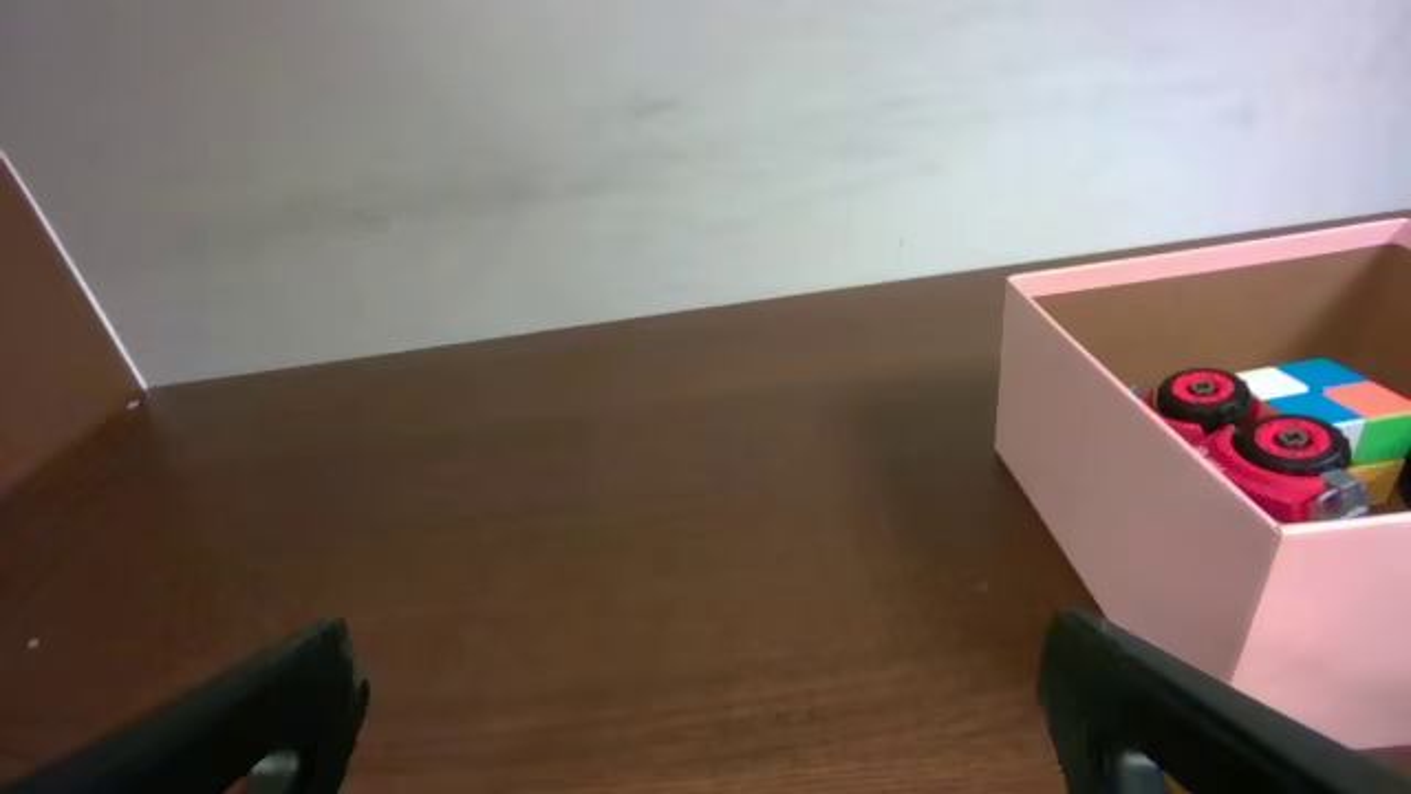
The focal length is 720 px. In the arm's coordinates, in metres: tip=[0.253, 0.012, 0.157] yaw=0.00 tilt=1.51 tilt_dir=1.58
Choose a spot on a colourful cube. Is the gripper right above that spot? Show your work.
Colourful cube: pixel (1310, 387)
Spot straight below the gripper: below the picture
Offset right in the picture ≈ 0.259 m
Offset up in the picture ≈ 0.215 m
Picture right, in the arm's axes = (cos(yaw), sin(yaw)) = (cos(0.00), sin(0.00)) = (1.000, 0.000)
Picture up, in the arm's axes = (-sin(yaw), cos(yaw)) = (0.000, 1.000)
Move = offset right × picture right + offset up × picture up = 0.259 × (1.000, 0.000) + 0.215 × (0.000, 1.000) = (0.259, 0.215) m
Target = tip + move = (0.253, 0.012) + (0.259, 0.215) = (0.512, 0.227) m
Length of the move = √(0.259² + 0.215²) = 0.337 m
Lined up (within 0.02 m)? 0.337 ≥ 0.02, so no
